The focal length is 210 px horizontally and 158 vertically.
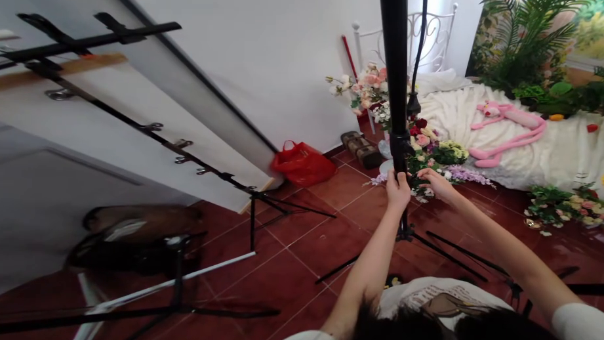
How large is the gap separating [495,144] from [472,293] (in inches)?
62.50

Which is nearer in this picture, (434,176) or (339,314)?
(339,314)

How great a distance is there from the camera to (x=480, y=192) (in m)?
1.500

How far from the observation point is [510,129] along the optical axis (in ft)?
4.252

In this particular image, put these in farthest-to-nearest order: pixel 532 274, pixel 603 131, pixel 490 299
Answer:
pixel 603 131 > pixel 490 299 > pixel 532 274

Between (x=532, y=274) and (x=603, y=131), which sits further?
(x=603, y=131)

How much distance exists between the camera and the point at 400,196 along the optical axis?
1.401ft

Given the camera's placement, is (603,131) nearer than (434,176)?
No

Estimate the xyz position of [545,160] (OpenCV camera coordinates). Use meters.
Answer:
(1.706, -0.102, 0.977)

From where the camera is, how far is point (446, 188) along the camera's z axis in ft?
1.279

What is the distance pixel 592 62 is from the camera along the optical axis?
3.080ft

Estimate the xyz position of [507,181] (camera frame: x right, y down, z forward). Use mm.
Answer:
(1593, 126, 1237)

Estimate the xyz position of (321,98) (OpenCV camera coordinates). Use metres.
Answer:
(0.142, -0.788, 1.918)

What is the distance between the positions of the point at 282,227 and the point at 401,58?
1917 mm

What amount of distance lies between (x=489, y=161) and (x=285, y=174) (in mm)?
1818

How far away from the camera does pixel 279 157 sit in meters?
2.103

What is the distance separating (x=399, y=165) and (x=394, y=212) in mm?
134

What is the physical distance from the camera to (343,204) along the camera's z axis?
71.43 inches

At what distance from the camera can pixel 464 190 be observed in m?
1.707

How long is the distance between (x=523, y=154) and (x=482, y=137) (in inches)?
15.21

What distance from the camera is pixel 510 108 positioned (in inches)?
51.89

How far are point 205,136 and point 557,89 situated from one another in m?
2.608

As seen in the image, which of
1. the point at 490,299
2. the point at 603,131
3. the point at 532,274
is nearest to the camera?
the point at 532,274
